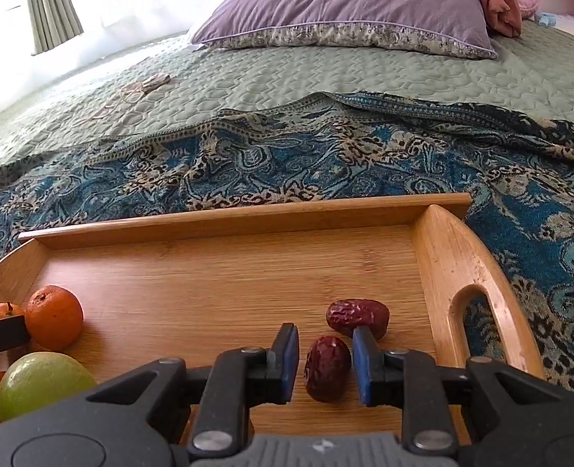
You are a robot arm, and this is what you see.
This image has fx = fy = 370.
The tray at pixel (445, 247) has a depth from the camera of 7.8 inches.
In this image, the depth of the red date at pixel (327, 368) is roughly 6.2 inches.
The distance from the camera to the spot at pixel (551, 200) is 9.1 inches.
